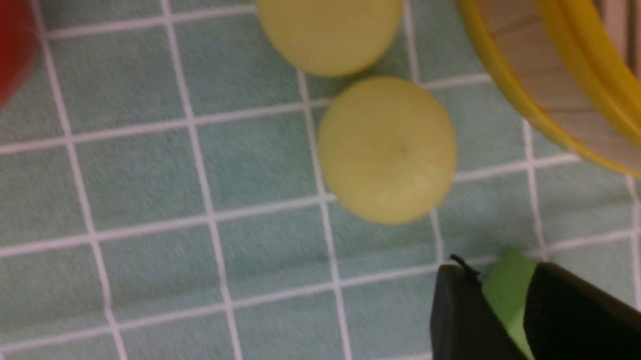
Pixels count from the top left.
| measured depth of pixel (583, 240) | 8.4 inches. |
| distance from camera to pixel (279, 301) | 7.8 inches. |
| distance from pixel (279, 301) to pixel (262, 342) | 0.8 inches. |
| lens-to-pixel (451, 15) distance | 7.6 inches. |
| lens-to-pixel (477, 213) distance | 8.1 inches. |
| camera range to pixel (107, 140) | 7.2 inches. |
| line length pixel (194, 278) to pixel (477, 213) | 5.0 inches. |
| pixel (262, 342) distance from viewpoint | 7.8 inches. |
